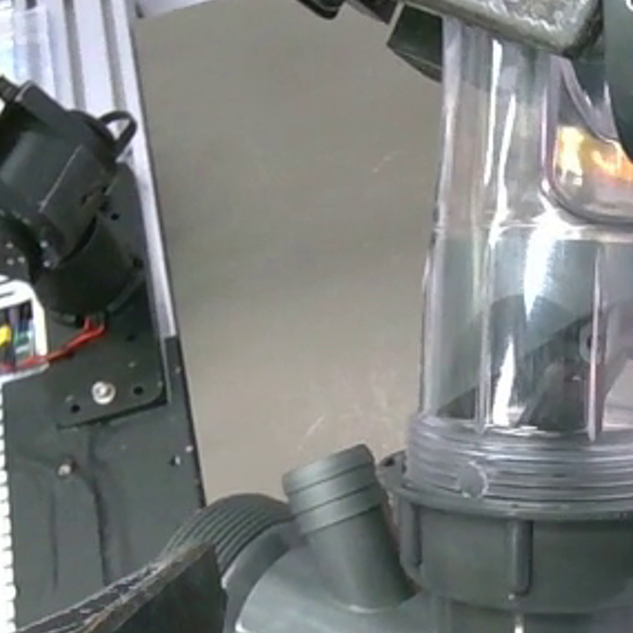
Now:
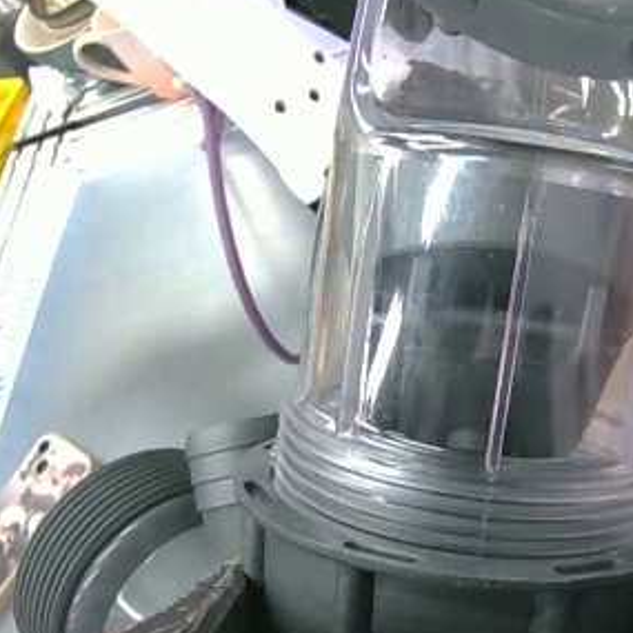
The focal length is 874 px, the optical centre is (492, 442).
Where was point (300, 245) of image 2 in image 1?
out of view
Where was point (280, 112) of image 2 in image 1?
out of view
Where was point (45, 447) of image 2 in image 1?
out of view
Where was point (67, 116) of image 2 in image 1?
out of view
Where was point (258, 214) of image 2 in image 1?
out of view
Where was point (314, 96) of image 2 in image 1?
out of view
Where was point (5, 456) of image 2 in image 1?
out of view
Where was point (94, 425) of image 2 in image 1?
out of view
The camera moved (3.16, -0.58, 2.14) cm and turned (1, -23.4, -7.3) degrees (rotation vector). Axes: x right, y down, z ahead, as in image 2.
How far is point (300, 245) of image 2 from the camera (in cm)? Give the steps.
In image 1: out of view, so can't triangulate
Estimated depth ≈ 70.0 cm
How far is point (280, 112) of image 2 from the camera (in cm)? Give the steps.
In image 1: out of view, so can't triangulate
Estimated depth ≈ 45.6 cm
